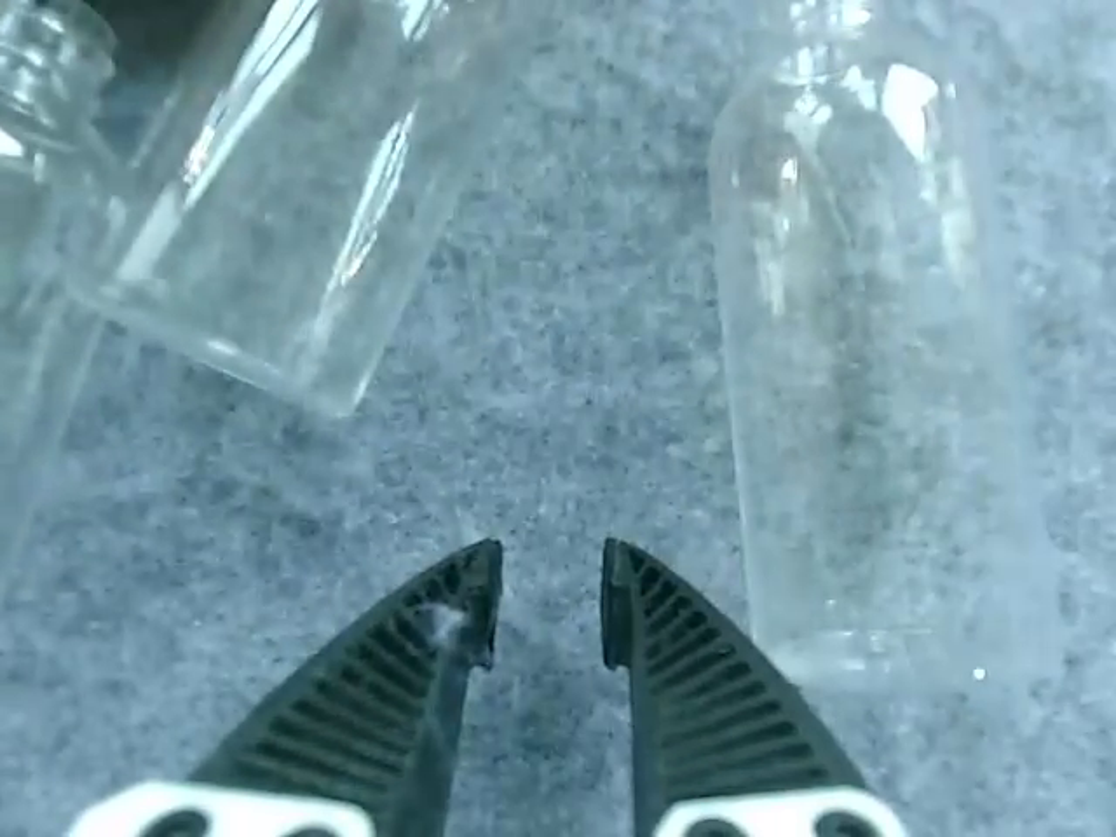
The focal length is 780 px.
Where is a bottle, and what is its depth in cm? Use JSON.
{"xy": [900, 567], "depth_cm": 13.8}
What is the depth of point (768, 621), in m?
0.136
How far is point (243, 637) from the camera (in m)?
0.128
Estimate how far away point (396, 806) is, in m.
0.078
